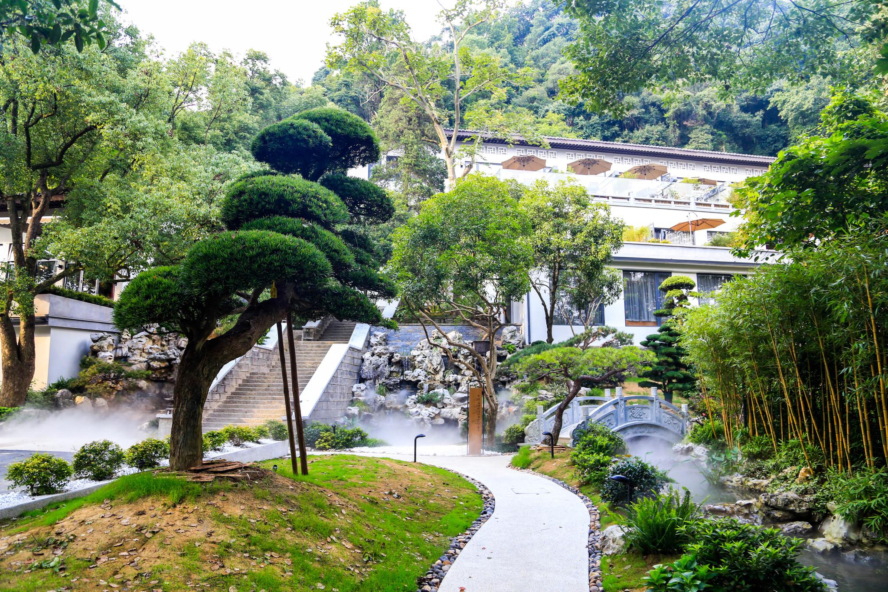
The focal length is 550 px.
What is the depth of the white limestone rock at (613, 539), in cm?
596.9
